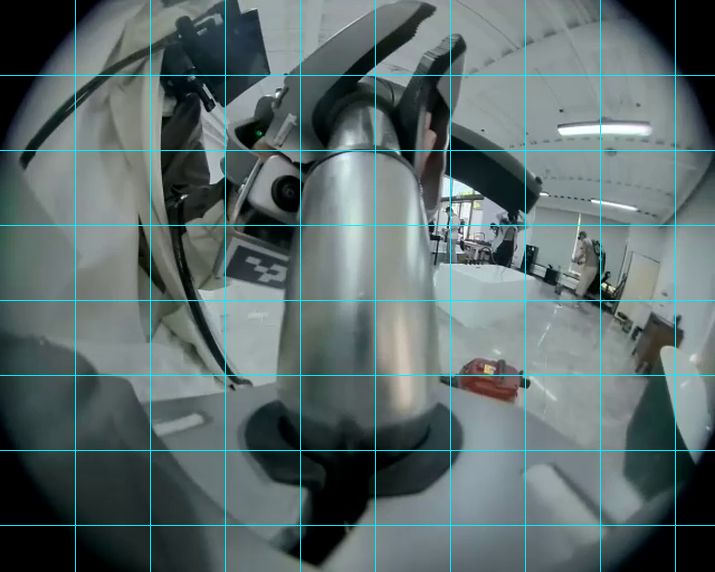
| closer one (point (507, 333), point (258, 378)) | point (258, 378) |
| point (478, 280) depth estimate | 1.55 metres |
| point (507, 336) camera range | 1.51 metres |
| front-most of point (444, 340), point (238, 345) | point (238, 345) |
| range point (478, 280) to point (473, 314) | 0.37 metres |
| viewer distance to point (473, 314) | 1.63 metres |
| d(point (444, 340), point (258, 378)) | 1.64 metres |
